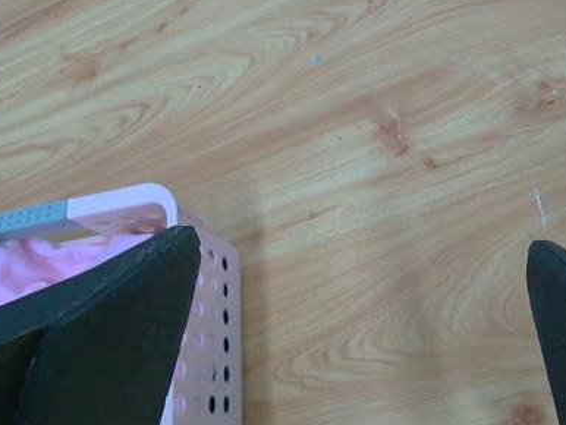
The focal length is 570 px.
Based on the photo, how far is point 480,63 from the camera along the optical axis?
0.327m

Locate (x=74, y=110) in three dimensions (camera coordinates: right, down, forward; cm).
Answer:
(-15.7, -7.8, 45.3)

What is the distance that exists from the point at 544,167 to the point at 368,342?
134 millimetres

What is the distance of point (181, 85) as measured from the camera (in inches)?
16.46

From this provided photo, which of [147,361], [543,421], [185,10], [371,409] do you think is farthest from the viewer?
[185,10]

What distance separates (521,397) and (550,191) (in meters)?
0.107

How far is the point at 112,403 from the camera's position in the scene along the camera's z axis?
0.360ft

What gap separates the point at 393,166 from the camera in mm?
332

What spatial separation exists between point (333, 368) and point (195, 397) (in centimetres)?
7.5

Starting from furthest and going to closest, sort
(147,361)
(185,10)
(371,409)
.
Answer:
(185,10)
(371,409)
(147,361)

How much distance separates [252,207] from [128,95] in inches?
5.71

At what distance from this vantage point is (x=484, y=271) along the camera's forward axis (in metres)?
0.294

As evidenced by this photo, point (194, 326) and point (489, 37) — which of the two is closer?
point (194, 326)

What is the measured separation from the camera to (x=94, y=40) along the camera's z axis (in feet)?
1.540

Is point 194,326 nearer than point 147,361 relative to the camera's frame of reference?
No

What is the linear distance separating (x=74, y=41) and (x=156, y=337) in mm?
410

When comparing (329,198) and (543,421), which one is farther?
(329,198)

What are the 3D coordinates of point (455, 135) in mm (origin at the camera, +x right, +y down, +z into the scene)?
(100, -45, 321)

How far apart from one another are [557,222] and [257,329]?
177 millimetres

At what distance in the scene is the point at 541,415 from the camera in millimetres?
264

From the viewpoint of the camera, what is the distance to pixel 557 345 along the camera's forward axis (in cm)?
11.9

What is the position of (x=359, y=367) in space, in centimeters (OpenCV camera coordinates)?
(4.1, 8.2, 30.8)

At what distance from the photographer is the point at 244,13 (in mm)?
415
